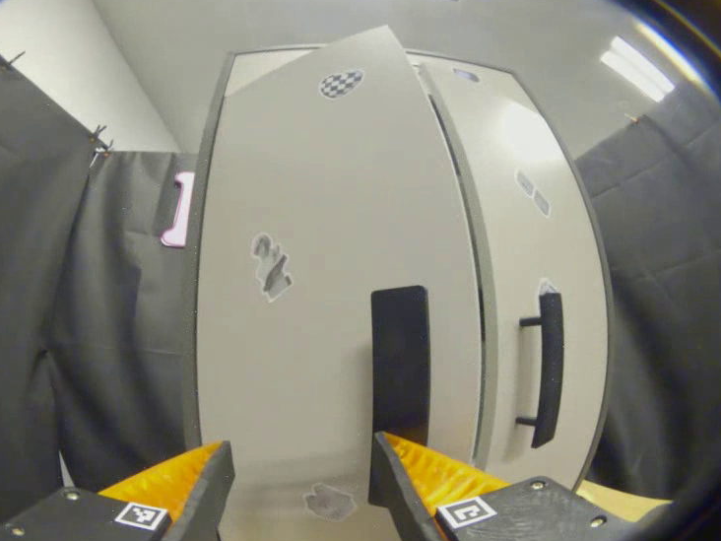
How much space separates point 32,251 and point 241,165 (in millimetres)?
825

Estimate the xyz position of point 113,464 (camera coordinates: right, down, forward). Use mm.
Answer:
(-656, 634, 515)

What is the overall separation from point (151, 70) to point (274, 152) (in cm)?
255.7

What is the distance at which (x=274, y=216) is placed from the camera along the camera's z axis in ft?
0.900

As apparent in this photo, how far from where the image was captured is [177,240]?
0.876 meters

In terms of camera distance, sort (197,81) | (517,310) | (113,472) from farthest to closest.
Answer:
(197,81) > (113,472) > (517,310)

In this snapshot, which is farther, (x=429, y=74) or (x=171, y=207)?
(x=171, y=207)

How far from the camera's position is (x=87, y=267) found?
0.690 m

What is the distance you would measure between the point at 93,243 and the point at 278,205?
0.882 metres

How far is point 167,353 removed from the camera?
711 millimetres

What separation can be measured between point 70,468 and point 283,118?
3.725 ft

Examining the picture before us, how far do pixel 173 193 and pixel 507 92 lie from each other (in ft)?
3.498

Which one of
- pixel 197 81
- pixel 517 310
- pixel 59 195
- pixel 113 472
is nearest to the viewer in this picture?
pixel 517 310

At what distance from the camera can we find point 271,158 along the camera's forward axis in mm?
297

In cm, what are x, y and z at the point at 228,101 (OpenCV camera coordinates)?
(-17.4, -28.0, 36.4)

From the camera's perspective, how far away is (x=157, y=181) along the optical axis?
93.3 cm

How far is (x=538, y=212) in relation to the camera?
29.7 cm

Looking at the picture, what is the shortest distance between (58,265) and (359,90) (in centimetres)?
100.0

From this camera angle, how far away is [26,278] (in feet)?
1.628

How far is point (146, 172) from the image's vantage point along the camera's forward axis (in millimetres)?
925

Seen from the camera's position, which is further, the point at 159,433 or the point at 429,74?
the point at 159,433

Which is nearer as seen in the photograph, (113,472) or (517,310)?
(517,310)

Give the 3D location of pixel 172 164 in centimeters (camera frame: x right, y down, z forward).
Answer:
(-70.0, -48.6, 99.8)
